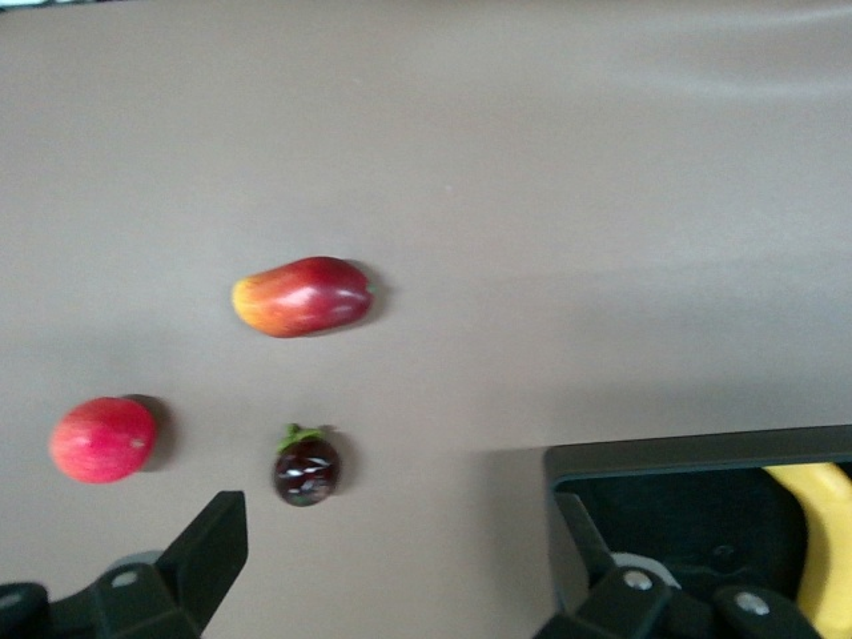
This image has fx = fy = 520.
Robot self-check: advance 12 cm in gripper direction; still short of the pinkish-red round fruit seen at (x=103, y=438)? Return JSON.
Answer: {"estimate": true}
